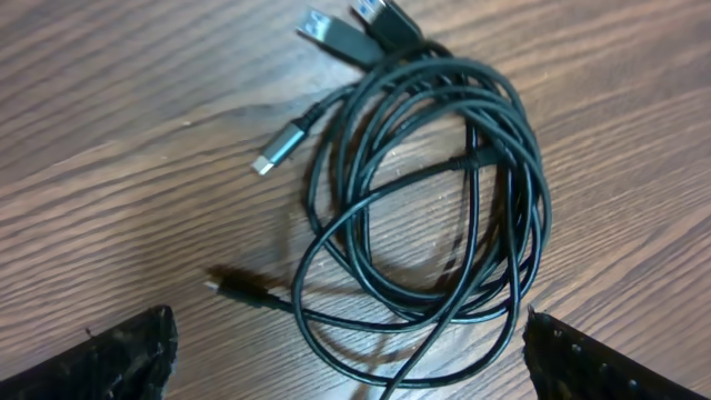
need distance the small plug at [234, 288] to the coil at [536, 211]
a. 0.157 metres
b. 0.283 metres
a
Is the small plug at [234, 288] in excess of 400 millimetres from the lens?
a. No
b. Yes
a
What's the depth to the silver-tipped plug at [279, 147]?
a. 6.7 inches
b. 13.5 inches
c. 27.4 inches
a
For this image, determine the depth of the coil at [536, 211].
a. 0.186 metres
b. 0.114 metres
a
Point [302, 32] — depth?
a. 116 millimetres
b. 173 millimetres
b
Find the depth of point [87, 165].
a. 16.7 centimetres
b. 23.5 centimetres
a
